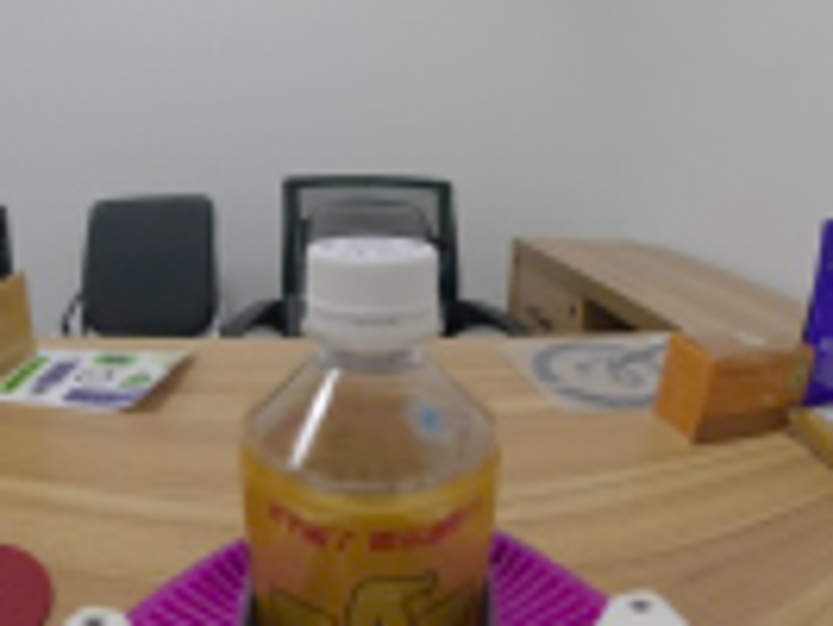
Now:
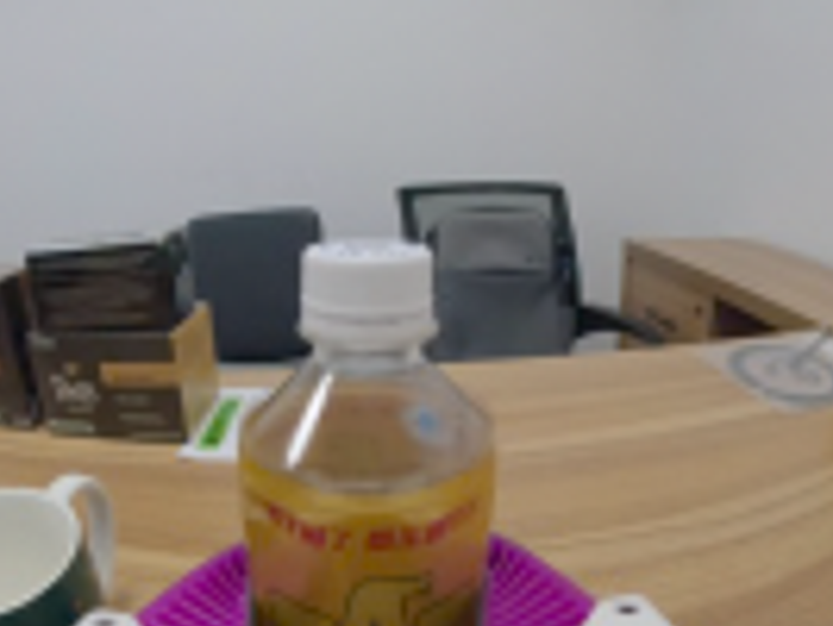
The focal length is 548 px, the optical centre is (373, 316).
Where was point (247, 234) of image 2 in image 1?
[142, 218]
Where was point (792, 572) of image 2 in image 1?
hidden
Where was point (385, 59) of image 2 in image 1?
[292, 53]
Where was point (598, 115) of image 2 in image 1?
[505, 116]
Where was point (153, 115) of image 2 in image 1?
[72, 101]
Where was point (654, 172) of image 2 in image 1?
[562, 174]
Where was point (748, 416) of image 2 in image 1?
[521, 409]
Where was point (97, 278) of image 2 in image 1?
out of view
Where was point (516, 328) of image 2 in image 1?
hidden
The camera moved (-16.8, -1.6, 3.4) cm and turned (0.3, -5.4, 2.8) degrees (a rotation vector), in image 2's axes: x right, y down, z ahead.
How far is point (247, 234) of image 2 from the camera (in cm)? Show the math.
Same point in image 1: (142, 218)
Lens distortion: too large to triangulate
Depth ≈ 133.9 cm
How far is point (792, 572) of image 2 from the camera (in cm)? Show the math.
Same point in image 1: hidden, so can't triangulate
Depth ≈ 21.9 cm
